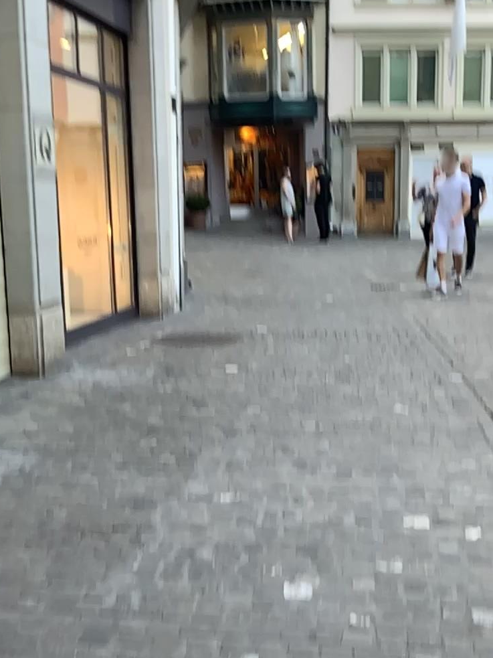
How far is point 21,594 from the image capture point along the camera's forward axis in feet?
11.4

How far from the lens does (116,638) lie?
3128 mm

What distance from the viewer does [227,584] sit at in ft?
11.8

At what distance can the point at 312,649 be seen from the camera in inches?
121

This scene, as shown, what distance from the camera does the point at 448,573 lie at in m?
3.70

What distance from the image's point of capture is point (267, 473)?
4867 millimetres

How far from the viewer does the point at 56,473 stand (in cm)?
487

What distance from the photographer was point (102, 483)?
473 cm
